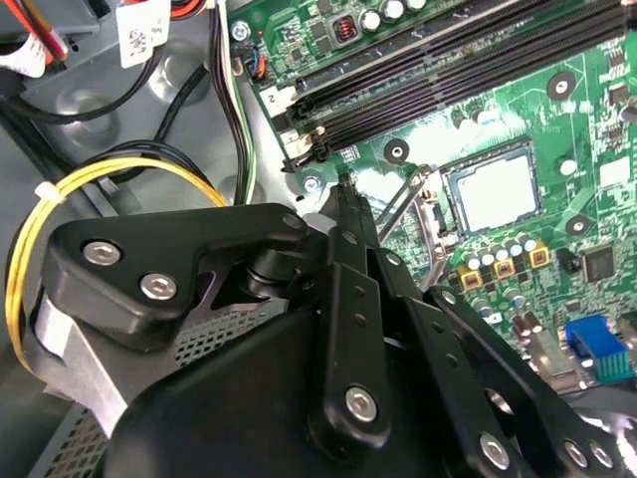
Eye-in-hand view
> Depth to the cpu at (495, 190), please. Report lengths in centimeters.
19.0
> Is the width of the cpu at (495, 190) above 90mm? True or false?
False
